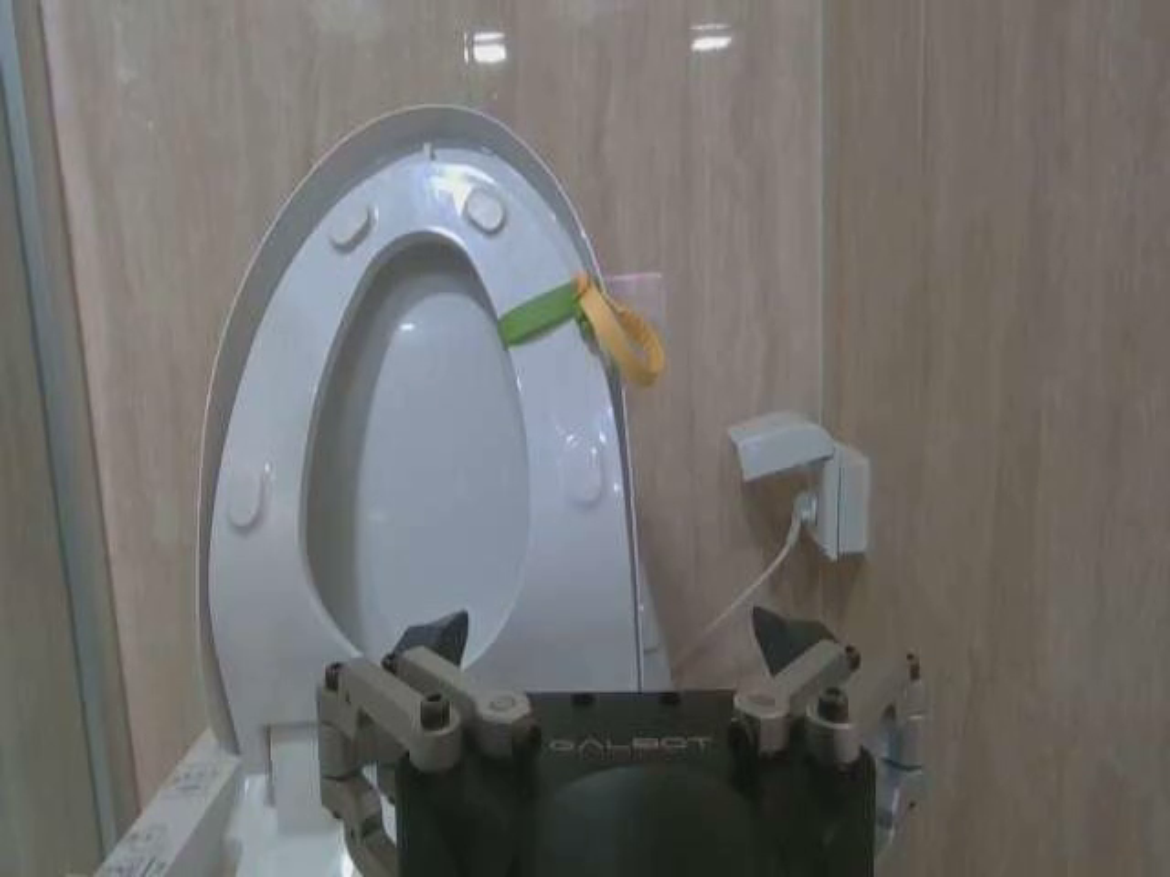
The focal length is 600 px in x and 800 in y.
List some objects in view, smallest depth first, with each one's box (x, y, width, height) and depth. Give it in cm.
1. green and yellow strap: [499, 274, 166, 113]; 49.8 cm
2. white toilet: [176, 106, 493, 767]; 59.0 cm
3. white wall outlet box: [728, 411, 142, 148]; 72.1 cm

